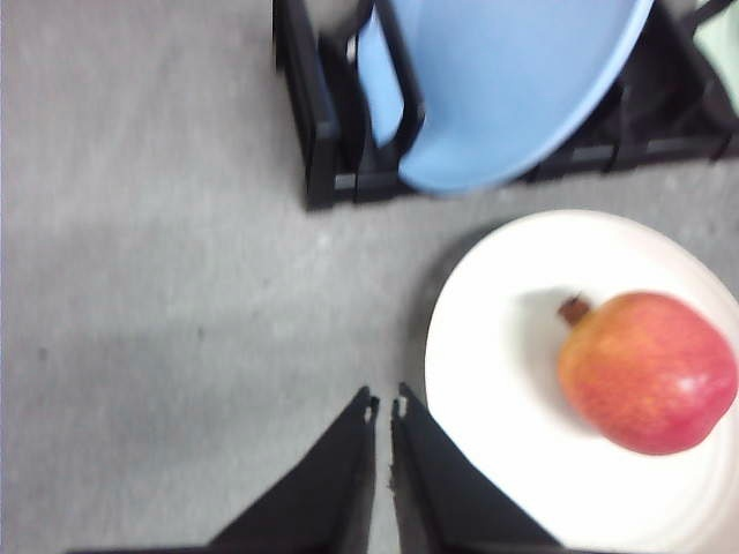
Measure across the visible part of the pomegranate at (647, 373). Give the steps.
Actual span ≈ 7.7 cm
Edge pixels: (647, 291), (647, 455)
Apparent span = 455 − 291 = 164 px
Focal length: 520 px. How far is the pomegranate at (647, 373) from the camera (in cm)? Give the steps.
Depth = focal length × actual span ÷ apparent span = 520 × 7.7 ÷ 164 = 24.4 cm
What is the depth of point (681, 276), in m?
0.328
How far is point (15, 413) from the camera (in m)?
0.246
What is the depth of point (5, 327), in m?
0.259
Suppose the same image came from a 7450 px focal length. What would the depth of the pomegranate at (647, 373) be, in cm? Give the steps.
Depth = focal length × actual span ÷ apparent span = 7450 × 7.7 ÷ 164 = 349.8 cm
